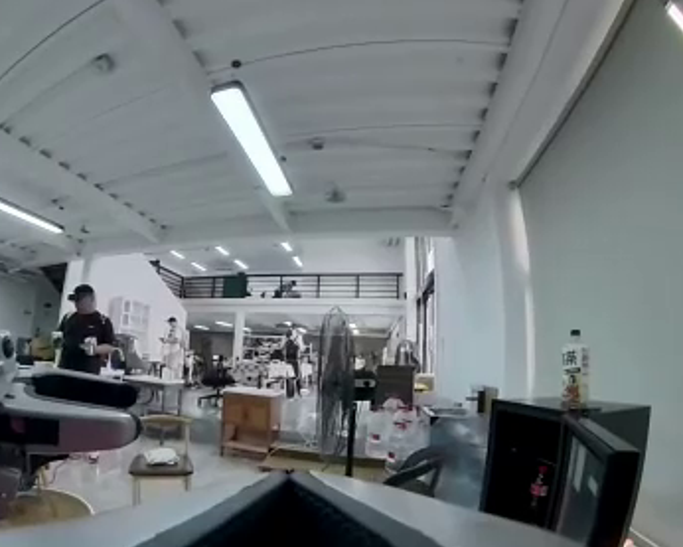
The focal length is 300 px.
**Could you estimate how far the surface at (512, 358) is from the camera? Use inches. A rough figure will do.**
82

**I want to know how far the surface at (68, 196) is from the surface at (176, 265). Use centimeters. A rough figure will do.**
195

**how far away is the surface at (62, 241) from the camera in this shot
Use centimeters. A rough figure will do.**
377

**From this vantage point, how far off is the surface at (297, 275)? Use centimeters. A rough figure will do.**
463

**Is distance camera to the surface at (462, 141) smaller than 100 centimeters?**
No.

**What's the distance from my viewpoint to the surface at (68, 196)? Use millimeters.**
2862

